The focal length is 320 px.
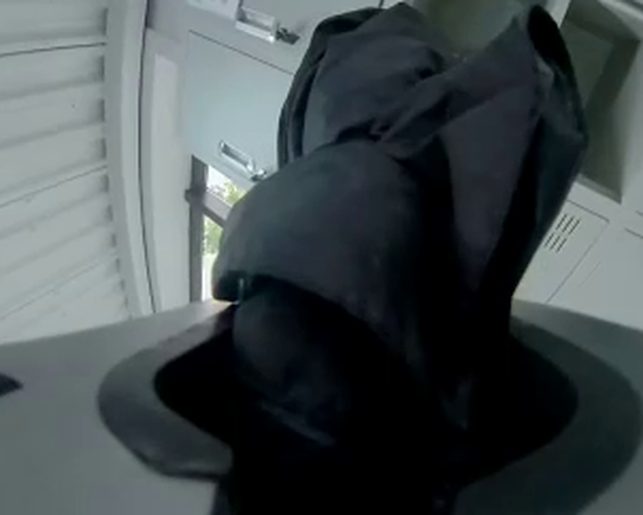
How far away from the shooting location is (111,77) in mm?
1341

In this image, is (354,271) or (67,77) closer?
(354,271)

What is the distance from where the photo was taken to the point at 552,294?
1.604ft

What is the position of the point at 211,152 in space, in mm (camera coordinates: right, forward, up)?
(-263, 715, 233)

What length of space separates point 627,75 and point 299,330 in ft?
2.407

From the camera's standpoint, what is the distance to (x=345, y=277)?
0.285 ft

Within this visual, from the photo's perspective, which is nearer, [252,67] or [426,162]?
[426,162]

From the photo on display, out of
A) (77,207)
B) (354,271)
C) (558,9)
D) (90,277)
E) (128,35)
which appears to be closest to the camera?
(354,271)

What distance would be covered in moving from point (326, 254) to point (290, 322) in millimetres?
25

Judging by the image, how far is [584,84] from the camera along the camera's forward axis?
533 millimetres

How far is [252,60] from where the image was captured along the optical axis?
522 millimetres

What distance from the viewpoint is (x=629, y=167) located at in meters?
0.347

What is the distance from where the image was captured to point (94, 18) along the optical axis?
1.113 m

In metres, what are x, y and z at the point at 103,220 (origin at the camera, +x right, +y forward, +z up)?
(-1.490, 2.047, 0.161)

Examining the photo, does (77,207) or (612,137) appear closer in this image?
(612,137)

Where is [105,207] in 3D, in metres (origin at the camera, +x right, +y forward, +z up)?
(-1.453, 1.997, 0.242)

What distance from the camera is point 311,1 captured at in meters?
0.395

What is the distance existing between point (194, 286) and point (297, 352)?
10.107ft

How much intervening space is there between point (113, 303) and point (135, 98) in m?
1.863

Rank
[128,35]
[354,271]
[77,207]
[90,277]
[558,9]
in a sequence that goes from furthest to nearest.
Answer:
[90,277] → [77,207] → [128,35] → [558,9] → [354,271]

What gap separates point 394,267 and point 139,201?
2.226 metres

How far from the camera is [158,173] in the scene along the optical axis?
1.789m

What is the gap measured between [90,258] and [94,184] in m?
0.606
